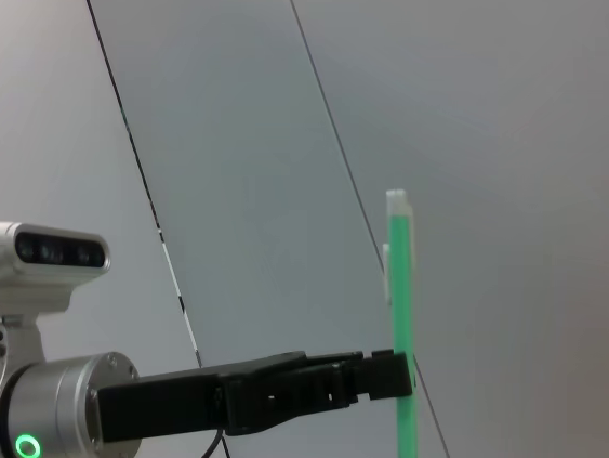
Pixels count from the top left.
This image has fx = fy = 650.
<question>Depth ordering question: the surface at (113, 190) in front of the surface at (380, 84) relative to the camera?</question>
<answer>no</answer>
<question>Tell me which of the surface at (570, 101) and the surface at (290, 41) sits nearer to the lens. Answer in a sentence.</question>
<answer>Checking the surface at (570, 101) against the surface at (290, 41), the one with less depth is the surface at (570, 101).</answer>
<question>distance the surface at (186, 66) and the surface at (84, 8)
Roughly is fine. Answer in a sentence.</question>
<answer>The segment joining the surface at (186, 66) and the surface at (84, 8) has a length of 11 inches.</answer>
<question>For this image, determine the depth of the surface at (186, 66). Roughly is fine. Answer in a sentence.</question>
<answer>Measured from the camera, the surface at (186, 66) is 35 inches away.</answer>
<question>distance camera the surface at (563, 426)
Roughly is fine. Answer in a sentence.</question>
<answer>Along the camera's viewing axis, the surface at (563, 426) is 22 inches out.</answer>
